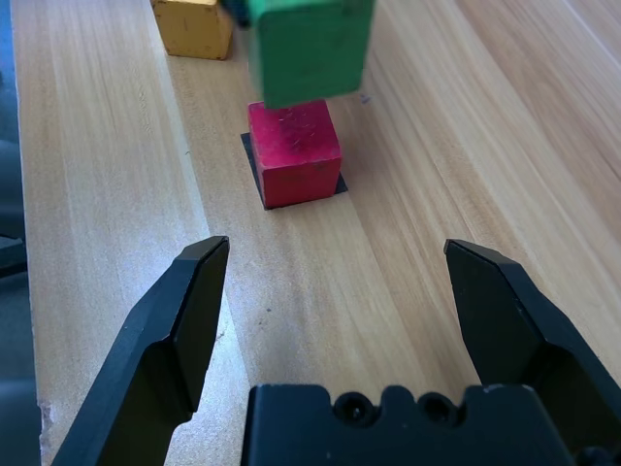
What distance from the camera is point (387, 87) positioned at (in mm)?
253

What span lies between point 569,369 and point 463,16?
292 millimetres

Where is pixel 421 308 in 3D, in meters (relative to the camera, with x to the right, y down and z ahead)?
(0.059, 0.038, 0.193)

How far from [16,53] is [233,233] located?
19.0 centimetres

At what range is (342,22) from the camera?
12.7 cm

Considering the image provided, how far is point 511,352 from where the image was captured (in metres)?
0.091

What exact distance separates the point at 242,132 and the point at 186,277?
156 millimetres

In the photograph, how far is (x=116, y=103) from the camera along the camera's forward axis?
9.21 inches

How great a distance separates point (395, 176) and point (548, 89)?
0.444ft

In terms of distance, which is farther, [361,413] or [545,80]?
[545,80]

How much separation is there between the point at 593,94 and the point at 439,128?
0.117 meters

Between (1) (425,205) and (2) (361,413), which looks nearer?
(2) (361,413)

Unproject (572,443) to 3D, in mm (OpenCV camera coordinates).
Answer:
(53, 41, 74)

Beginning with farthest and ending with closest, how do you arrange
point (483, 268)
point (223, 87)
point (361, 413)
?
point (223, 87)
point (483, 268)
point (361, 413)

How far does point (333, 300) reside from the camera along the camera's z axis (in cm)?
19.3

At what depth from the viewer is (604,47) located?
279 mm

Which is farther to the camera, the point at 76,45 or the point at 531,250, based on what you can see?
the point at 76,45

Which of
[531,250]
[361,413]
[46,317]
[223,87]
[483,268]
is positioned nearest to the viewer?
[361,413]

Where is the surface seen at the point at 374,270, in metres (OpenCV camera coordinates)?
(0.036, 0.019, 0.200)

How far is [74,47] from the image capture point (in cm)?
24.9

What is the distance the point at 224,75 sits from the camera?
9.79 inches

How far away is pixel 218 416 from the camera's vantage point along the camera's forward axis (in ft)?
0.553

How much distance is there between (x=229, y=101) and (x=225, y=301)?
12.7 cm
